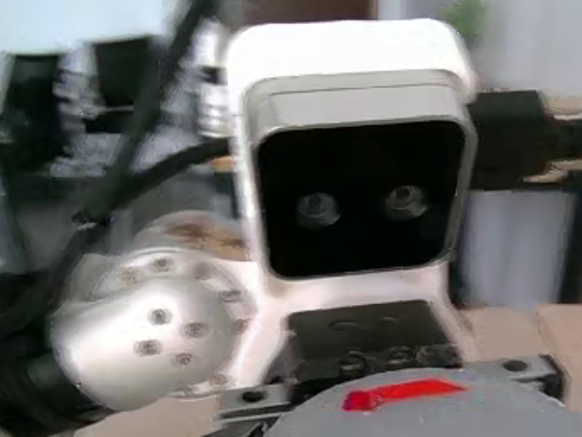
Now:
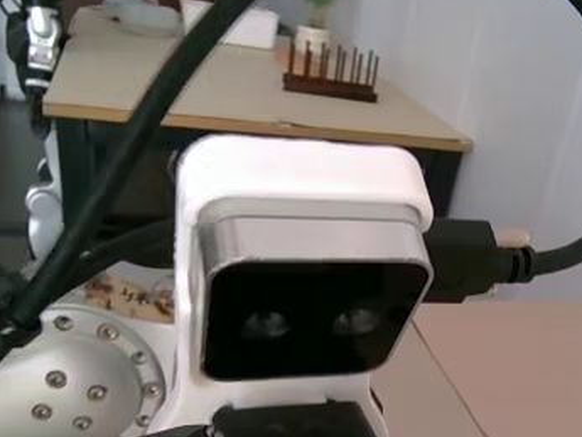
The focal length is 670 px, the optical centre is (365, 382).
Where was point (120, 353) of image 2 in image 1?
[214, 291]
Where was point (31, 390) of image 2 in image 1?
[141, 327]
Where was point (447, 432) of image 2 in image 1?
hidden
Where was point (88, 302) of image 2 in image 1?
[183, 245]
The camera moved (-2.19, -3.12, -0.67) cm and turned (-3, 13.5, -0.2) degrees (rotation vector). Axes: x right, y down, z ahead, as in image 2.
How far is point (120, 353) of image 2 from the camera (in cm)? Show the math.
In image 1: (214, 291)
Lens distortion: small
With the camera's turn undone = (214, 291) rotated by (3, -13.5, 0.2) degrees = (33, 244)
Disparity in y = 244 - 353 = -109 px
Pixels from centre = 244 - 382 = -138 px
Depth = (focal length × move down - pixels from centre × move ahead) / disparity = (670 × (-3.12) - (-138) × (-0.67)) / (-109) = (-2090.4 - 92.46) / (-109) = -2182.86 / (-109) = 20.0 cm
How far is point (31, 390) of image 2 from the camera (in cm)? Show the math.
In image 1: (141, 327)
Lens distortion: small
With the camera's turn undone = (141, 327) rotated by (3, -13.5, 0.2) degrees = (-55, 281)
Disparity in y = 281 - 390 = -109 px
Pixels from centre = 281 - 382 = -101 px
Depth = (focal length × move down - pixels from centre × move ahead) / disparity = (670 × (-3.12) - (-101) × (-0.67)) / (-109) = (-2090.4 - 67.67) / (-109) = -2158.07 / (-109) = 19.8 cm
